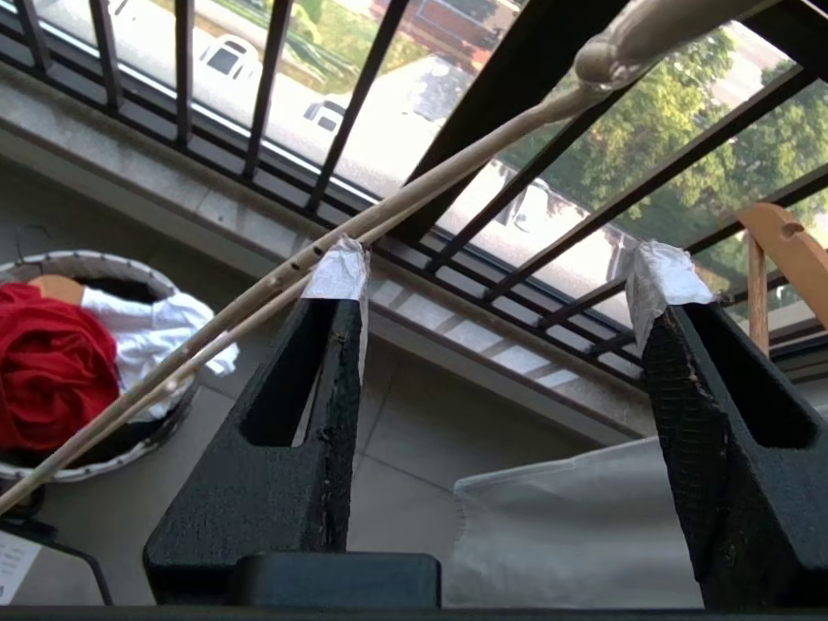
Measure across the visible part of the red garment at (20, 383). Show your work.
Real span ≈ 21.8 cm
Opposite edges: (2, 449), (44, 298)
Span in pixels = √((44 − 2)² + (449 − 298)²) = 157 px
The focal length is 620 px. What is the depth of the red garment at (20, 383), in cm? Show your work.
Distance = focal length × real span ÷ span in pixels = 620 × 21.8 ÷ 157 = 86.1 cm
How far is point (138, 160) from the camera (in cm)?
113.0
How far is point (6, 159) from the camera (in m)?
1.298
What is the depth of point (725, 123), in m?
0.696
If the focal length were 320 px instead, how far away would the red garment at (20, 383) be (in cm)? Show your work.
Distance = focal length × real span ÷ span in pixels = 320 × 21.8 ÷ 157 = 44.4 cm
